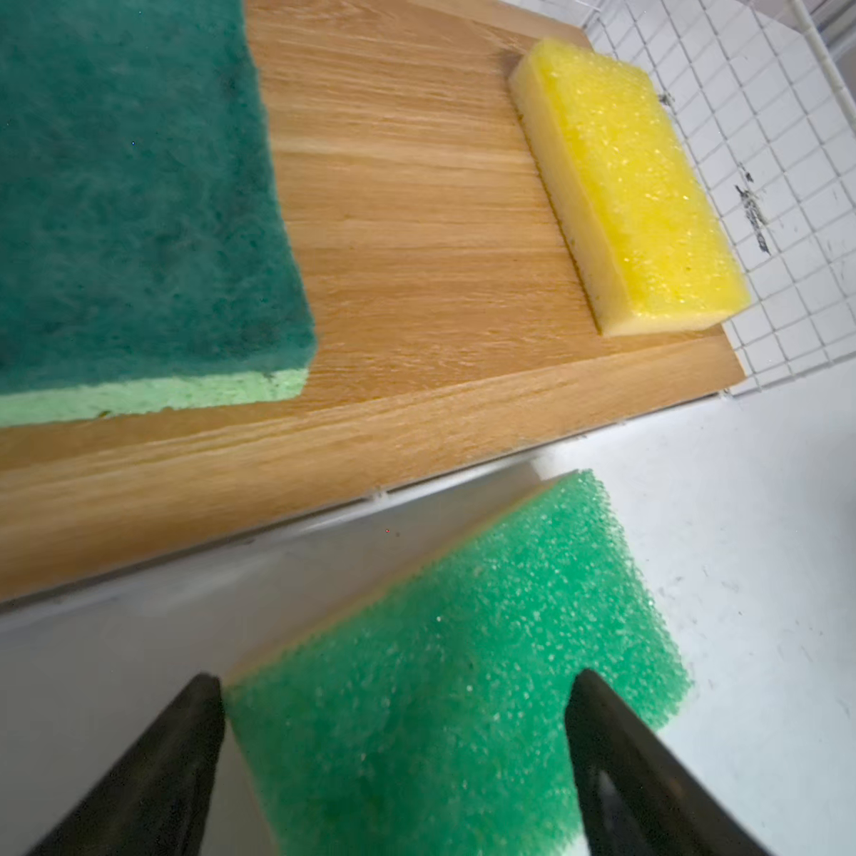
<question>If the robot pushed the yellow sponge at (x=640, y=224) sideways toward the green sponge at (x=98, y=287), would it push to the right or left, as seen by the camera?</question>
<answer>Left</answer>
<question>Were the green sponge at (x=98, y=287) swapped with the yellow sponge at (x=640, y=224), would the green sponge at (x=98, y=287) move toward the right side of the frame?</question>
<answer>Yes</answer>
